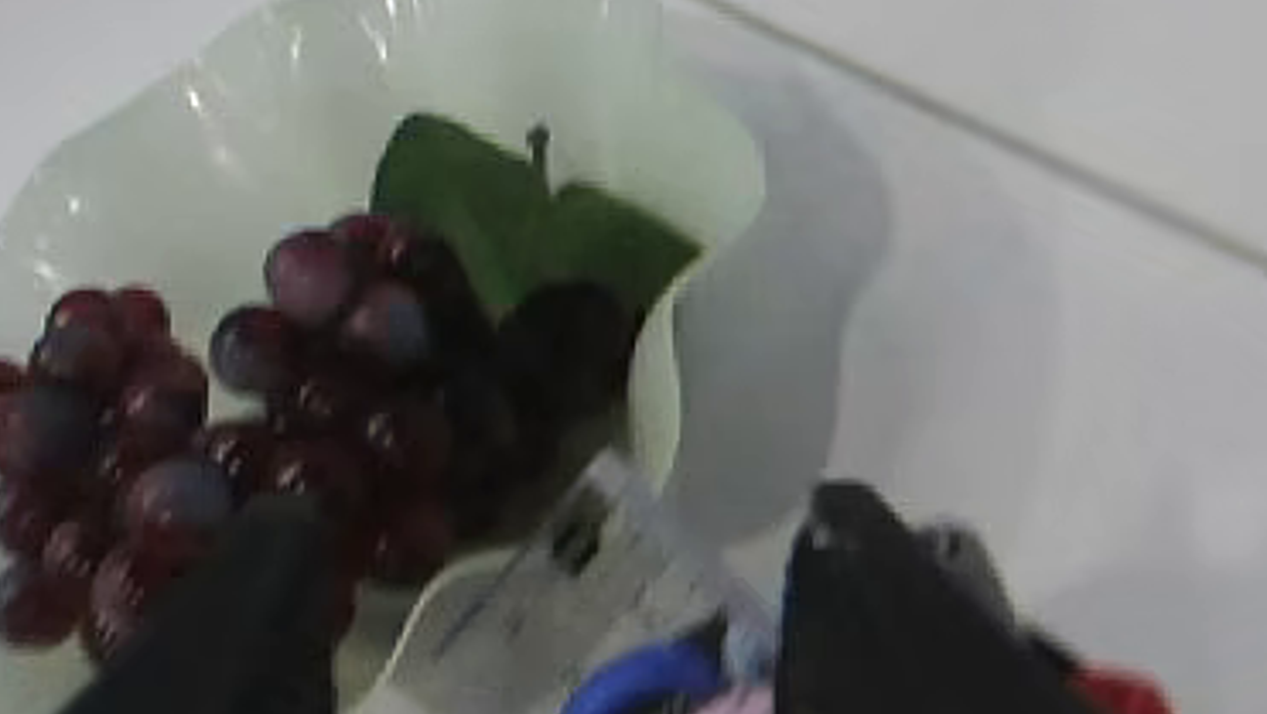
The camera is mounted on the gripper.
**What does the grape at (305, 268) measure across?**
~0.7 inches

**How far away from the viewer does the plate sit?**
~18.1 inches

